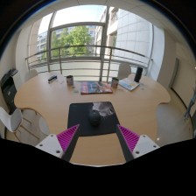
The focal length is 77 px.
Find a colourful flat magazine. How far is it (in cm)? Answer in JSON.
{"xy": [95, 87], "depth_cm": 71.3}
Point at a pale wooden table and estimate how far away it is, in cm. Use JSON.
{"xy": [52, 103], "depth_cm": 50.1}
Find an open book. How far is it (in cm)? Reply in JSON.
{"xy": [129, 85], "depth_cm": 79.5}
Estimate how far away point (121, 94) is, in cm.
66.4
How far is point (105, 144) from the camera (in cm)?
32.0
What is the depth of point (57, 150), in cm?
6.2
